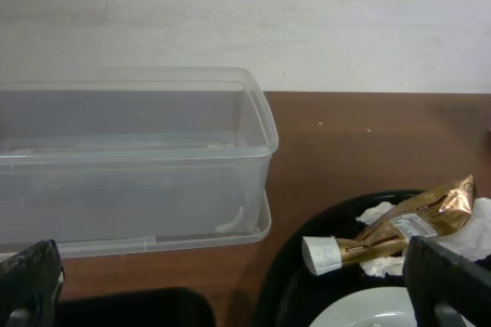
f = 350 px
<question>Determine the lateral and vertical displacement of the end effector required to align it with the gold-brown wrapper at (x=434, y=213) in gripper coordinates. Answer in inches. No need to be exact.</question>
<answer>right 7, down 5</answer>
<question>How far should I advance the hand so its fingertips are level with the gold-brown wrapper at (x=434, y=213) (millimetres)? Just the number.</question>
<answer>168</answer>
